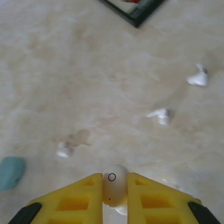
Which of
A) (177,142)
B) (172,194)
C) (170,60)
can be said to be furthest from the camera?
(170,60)

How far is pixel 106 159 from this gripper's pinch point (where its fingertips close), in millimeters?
165

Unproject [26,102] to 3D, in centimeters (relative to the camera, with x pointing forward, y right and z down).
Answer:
(37.3, -17.3, -1.9)

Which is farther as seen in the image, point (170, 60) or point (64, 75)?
point (64, 75)

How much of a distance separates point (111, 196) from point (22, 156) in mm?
298

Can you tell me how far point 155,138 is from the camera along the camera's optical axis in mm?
232

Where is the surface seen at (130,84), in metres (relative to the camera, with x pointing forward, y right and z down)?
(0.273, 0.027, -0.041)

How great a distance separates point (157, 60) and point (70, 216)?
246mm

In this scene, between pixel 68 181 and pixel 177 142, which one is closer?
pixel 177 142

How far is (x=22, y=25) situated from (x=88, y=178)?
0.518 m

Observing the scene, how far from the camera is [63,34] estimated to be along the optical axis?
0.384 meters

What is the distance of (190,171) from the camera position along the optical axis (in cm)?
20.3

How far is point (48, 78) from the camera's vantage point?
0.363 m

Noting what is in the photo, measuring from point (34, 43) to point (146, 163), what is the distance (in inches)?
14.62

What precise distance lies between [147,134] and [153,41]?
142 millimetres

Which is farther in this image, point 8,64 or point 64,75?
point 8,64

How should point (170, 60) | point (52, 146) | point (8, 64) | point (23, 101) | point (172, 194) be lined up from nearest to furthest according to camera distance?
point (172, 194)
point (170, 60)
point (52, 146)
point (23, 101)
point (8, 64)

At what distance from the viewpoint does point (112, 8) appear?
1.071 ft

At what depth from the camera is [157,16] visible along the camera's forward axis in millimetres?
288

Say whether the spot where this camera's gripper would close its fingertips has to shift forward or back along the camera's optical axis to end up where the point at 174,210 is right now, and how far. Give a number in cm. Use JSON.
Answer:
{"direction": "back", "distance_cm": 3.4}

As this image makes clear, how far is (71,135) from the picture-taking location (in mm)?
295

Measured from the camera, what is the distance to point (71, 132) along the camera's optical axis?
0.297 metres

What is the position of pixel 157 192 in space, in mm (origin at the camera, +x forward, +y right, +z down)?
(70, 18, 31)

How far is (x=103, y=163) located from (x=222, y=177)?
143mm

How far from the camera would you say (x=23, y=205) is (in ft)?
0.976

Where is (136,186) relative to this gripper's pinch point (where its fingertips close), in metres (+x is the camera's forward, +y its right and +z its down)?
(-0.018, 0.009, -0.006)

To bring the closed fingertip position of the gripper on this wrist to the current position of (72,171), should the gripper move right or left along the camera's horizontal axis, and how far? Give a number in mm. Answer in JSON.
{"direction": "left", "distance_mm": 61}
